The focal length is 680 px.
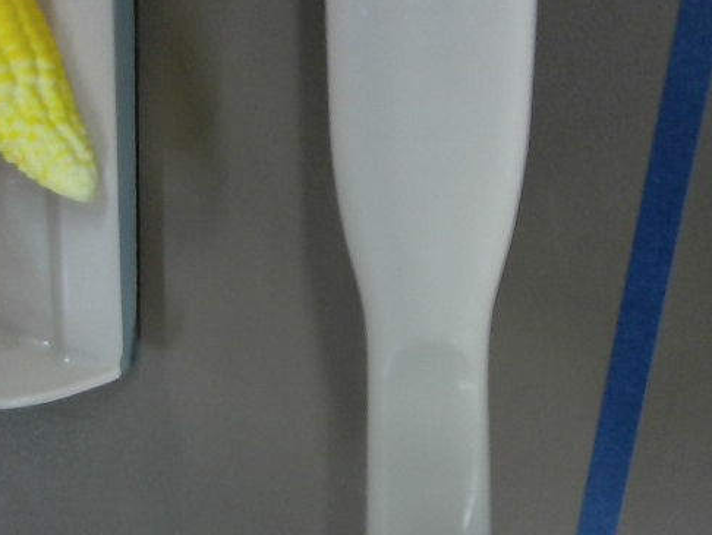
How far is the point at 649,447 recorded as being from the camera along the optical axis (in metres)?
0.179

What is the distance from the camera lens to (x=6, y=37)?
6.91 inches

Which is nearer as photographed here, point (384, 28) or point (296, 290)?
point (384, 28)

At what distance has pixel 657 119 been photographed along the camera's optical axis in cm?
16.4

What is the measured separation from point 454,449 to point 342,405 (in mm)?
82

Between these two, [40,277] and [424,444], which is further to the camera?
[40,277]

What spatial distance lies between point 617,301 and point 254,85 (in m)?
0.114

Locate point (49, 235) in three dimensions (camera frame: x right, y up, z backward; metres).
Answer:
(-0.096, 0.010, -0.214)

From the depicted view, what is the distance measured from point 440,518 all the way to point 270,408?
0.312 feet

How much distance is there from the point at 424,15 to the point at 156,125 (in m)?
0.111

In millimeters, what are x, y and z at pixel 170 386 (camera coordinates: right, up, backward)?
(-59, -38, -218)

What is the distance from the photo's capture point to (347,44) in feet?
0.399

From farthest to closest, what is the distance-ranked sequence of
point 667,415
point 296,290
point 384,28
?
1. point 296,290
2. point 667,415
3. point 384,28

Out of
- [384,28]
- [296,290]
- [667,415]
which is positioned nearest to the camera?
[384,28]

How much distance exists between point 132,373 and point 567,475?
137mm

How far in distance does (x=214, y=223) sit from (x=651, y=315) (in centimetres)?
12.4

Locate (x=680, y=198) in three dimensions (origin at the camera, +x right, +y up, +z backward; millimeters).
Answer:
(80, 17, -166)

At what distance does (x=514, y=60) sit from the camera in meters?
0.120

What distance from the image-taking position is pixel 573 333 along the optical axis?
17.9 centimetres

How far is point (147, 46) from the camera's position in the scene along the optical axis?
198 millimetres

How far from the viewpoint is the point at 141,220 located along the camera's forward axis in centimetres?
20.9

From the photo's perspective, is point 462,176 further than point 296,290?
No

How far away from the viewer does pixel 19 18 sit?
7.04 inches
